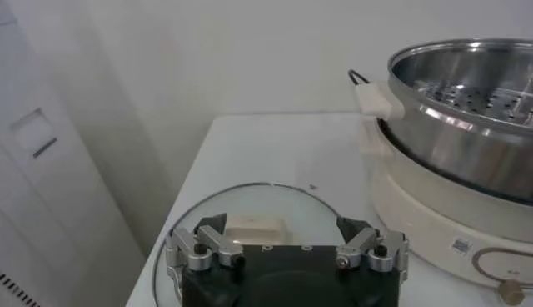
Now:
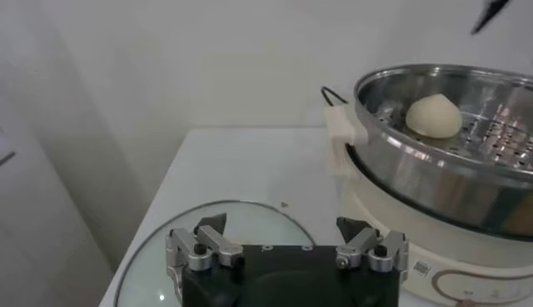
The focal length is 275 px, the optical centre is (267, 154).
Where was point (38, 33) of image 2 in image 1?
[75, 25]
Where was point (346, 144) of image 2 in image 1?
[380, 121]
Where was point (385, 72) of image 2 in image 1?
[420, 49]
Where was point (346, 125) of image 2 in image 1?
[379, 100]
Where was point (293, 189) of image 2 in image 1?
[321, 172]
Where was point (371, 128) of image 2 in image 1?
[408, 102]
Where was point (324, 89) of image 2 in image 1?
[351, 73]
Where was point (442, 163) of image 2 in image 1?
[487, 131]
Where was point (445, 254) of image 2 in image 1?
[487, 230]
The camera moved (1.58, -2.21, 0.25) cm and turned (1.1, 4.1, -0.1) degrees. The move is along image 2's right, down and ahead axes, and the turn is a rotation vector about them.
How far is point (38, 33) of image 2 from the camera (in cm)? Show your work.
In image 1: (75, 25)
Lens distortion: small
Corrected for the turn = (75, 25) rotated by (-1.1, -4.1, 0.1) degrees = (46, 24)
Disparity in y = 24 - 33 = -9 px, too small to triangulate
Depth by eye: about 59.0 cm
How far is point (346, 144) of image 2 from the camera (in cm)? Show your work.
In image 1: (380, 121)
Lens distortion: small
Corrected for the turn = (380, 121) rotated by (-1.1, -4.1, 0.1) degrees = (357, 127)
Disparity in y = 127 - 144 = -17 px
Pixels from centre = 127 - 154 = -27 px
Depth = (focal length * move down - pixels from centre * move ahead) / disparity = (275 * (-2.21) - (-27) * 0.25) / (-17) = (-607.75 - (-6.75)) / (-17) = -601 / (-17) = 35.4 cm
